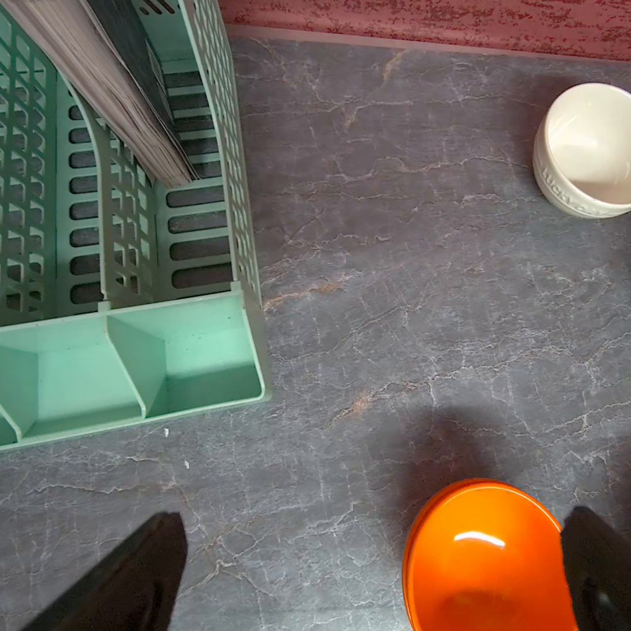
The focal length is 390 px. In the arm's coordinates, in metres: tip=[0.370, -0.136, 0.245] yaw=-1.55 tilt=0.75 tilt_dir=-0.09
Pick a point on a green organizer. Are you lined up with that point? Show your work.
Green organizer: at (39, 302)
Where the gripper would land if it went straight down: (343, 455)
Gap right in the picture ~ -0.236 m
Gap up in the picture ~ 0.109 m
Picture right, in the arm's axes = (cos(yaw), sin(yaw)) = (cos(-1.55), sin(-1.55)) = (0.021, -1.000)
Picture up, in the arm's axes = (-sin(yaw), cos(yaw)) = (1.000, 0.021)
Move = gap right * picture right + gap up * picture up = -0.236 * (0.021, -1.000) + 0.109 * (1.000, 0.021) = (0.104, 0.238) m
New position = tip + move = (0.370, -0.136) + (0.104, 0.238) = (0.474, 0.102) m
Distance to move = sqrt(0.104**2 + 0.238**2) = 0.260 m
Lined up (within 0.02 m)? 0.260 >= 0.02, so no
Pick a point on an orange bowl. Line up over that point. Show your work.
Orange bowl: at (486, 591)
Where the gripper would land if it went straight down: (343, 455)
Gap right in the picture ~ 0.103 m
Gap up in the picture ~ -0.086 m
Picture right, in the arm's axes = (cos(yaw), sin(yaw)) = (cos(-1.55), sin(-1.55)) = (0.021, -1.000)
Picture up, in the arm's axes = (-sin(yaw), cos(yaw)) = (1.000, 0.021)
Move = gap right * picture right + gap up * picture up = 0.103 * (0.021, -1.000) + (-0.086) * (1.000, 0.021) = (-0.084, -0.105) m
New position = tip + move = (0.370, -0.136) + (-0.084, -0.105) = (0.286, -0.241) m
Distance to move = sqrt((-0.084)**2 + (-0.105)**2) = 0.134 m
Already lined up (within 0.02 m)? 0.134 >= 0.02, so no
